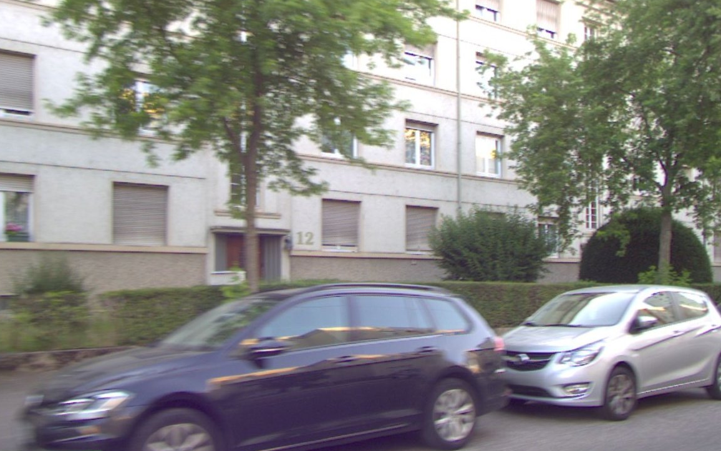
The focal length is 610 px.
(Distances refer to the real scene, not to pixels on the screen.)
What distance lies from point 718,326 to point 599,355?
2.67 meters

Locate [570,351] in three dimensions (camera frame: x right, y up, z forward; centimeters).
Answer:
(233, -135, 701)

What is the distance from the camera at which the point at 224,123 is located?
10103mm

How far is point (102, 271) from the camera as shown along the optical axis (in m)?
16.1

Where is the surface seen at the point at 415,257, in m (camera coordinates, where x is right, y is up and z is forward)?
(1.95, -1.13, 22.66)

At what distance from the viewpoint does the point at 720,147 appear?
15.5 meters

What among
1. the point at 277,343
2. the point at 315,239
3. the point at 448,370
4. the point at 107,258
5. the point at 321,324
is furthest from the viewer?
the point at 315,239

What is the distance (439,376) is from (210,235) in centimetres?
1369

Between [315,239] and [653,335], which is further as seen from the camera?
[315,239]

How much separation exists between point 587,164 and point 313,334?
44.1 ft

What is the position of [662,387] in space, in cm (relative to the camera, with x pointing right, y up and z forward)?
(418, -218, 884)

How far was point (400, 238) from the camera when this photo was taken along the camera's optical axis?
73.2 ft

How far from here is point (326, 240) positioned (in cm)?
2078

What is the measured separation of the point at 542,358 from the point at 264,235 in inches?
531

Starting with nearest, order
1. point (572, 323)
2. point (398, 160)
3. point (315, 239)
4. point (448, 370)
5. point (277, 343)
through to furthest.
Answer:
point (277, 343), point (448, 370), point (572, 323), point (315, 239), point (398, 160)

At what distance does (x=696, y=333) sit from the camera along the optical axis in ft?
26.5

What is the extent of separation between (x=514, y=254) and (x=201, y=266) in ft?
29.7

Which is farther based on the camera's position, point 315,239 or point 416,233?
point 416,233

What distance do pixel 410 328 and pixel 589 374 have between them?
255cm

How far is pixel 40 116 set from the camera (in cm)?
1548

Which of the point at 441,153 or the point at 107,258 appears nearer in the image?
the point at 107,258

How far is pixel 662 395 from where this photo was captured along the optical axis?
820 centimetres

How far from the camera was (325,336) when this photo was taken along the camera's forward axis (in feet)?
17.5
